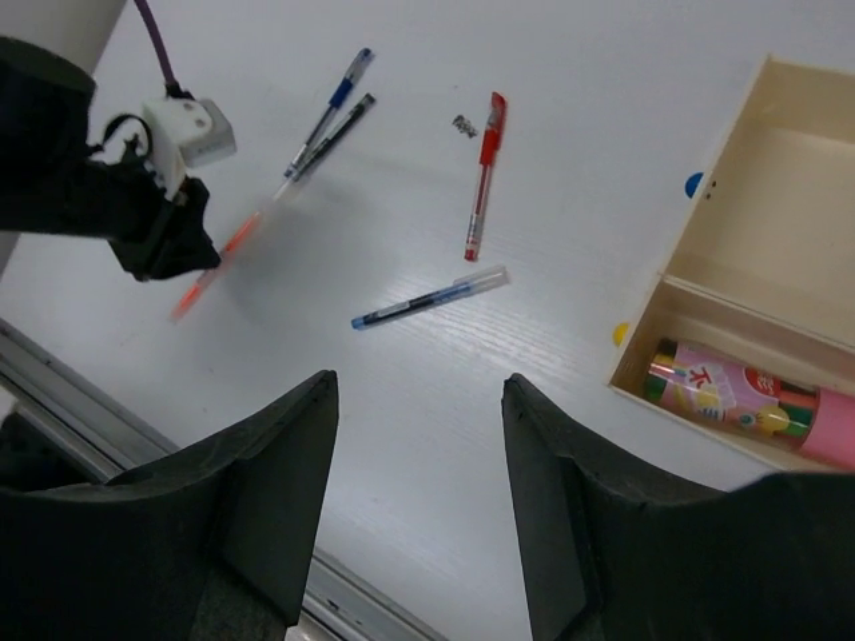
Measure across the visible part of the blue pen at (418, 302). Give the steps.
Physical size ~ 14.3 cm
Edges: (351, 325), (507, 273)
Size in the image = sqrt((507 - 351)**2 + (325 - 273)**2) = 164 px
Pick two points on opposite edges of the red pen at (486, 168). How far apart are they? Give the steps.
Physical size ~ 14.8 cm
Edges: (467, 260), (501, 96)
Size in the image = sqrt((501 - 467)**2 + (260 - 96)**2) = 167 px
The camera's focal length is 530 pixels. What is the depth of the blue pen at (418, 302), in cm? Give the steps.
Depth = focal length * physical size / size in the image = 530 * 14.3 / 164 = 46.2 cm
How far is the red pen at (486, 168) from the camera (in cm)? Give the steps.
Depth = focal length * physical size / size in the image = 530 * 14.8 / 167 = 47.0 cm
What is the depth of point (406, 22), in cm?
50.7
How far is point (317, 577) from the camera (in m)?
0.438
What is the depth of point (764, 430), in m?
0.305
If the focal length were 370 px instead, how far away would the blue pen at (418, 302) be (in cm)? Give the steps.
Depth = focal length * physical size / size in the image = 370 * 14.3 / 164 = 32.3 cm
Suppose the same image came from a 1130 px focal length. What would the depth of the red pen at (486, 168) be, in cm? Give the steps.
Depth = focal length * physical size / size in the image = 1130 * 14.8 / 167 = 100.1 cm
